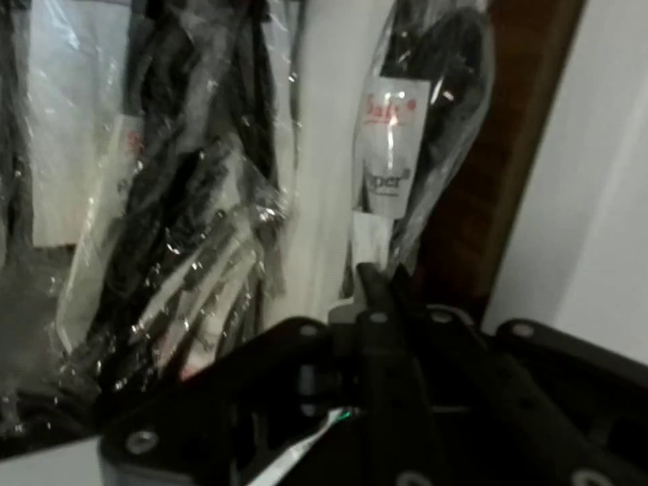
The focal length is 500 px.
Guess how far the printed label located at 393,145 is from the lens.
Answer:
~15.5 centimeters
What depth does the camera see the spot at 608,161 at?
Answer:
~22.1 centimeters
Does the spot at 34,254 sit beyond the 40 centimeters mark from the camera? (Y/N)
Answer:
N
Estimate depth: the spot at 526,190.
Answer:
~24.5 centimeters
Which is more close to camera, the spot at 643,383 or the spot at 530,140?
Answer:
the spot at 643,383
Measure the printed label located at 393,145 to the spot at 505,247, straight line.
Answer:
~13.1 centimeters
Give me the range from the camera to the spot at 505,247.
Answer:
~26.0 centimeters
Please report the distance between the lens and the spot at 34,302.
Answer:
~21.6 centimeters
